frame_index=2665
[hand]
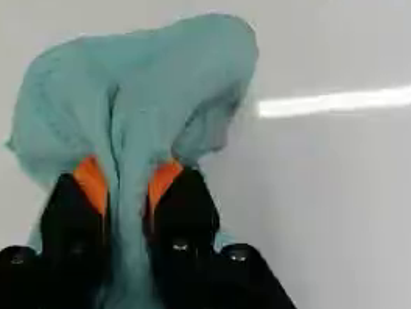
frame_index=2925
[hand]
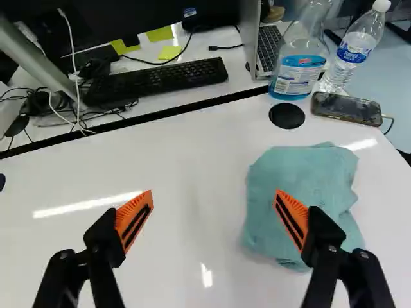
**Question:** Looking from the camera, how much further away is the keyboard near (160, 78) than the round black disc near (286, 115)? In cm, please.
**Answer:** 7 cm

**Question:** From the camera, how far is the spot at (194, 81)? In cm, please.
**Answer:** 47 cm

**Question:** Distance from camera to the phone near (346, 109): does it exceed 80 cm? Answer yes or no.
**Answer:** No

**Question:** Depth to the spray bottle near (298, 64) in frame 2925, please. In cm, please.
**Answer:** 34 cm

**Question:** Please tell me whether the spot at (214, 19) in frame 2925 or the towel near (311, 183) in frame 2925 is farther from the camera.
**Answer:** The spot at (214, 19) in frame 2925

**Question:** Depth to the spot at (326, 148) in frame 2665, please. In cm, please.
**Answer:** 36 cm

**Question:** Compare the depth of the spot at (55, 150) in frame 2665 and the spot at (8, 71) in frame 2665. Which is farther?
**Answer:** The spot at (8, 71) in frame 2665

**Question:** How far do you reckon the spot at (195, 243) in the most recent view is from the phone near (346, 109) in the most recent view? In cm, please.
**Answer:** 48 cm

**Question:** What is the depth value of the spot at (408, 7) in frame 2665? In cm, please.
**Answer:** 41 cm

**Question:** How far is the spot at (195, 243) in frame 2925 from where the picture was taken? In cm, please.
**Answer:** 29 cm

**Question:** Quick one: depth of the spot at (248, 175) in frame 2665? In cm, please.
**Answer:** 34 cm

